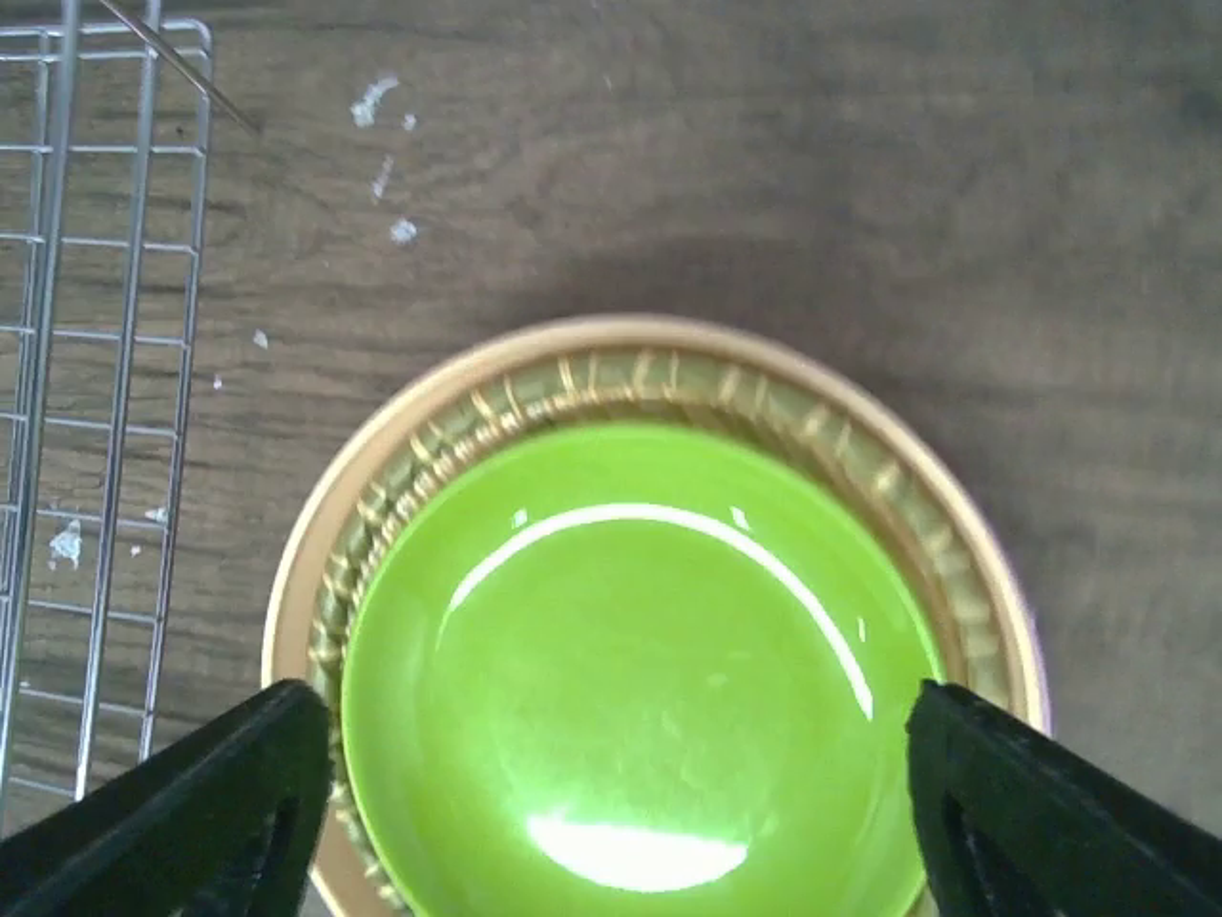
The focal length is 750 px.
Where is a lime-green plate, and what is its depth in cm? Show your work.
Location: (638, 663)
Endpoints: (344, 670), (940, 670)
Size in the image = 940 - 344 = 596 px
Real size ≈ 15.0 cm
Distance from the camera = focal length · real size / size in the image = 750 · 15.0 / 596 = 18.9 cm
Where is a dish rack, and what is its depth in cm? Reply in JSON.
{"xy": [104, 128], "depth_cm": 27.5}
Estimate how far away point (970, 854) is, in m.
0.080
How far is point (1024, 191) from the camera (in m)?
0.200
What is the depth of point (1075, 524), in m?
0.197
